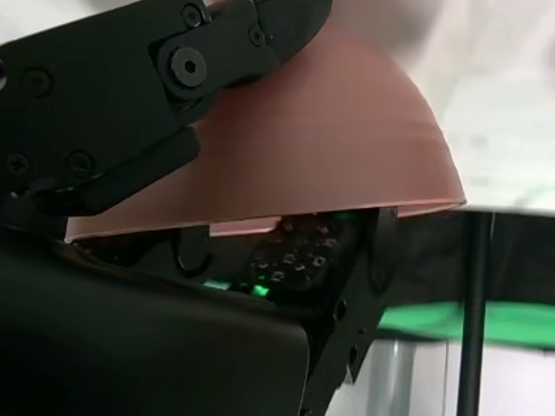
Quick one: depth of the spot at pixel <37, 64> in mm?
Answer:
Roughly 74 mm.
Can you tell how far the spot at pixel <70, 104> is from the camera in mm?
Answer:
Close to 77 mm.
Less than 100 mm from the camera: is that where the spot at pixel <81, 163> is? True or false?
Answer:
True.
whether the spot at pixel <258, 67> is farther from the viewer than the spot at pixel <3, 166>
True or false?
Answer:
True.
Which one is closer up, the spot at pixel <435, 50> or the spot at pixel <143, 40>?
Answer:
That's the spot at pixel <143, 40>.
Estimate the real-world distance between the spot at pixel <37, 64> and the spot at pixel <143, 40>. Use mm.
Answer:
Around 17 mm.
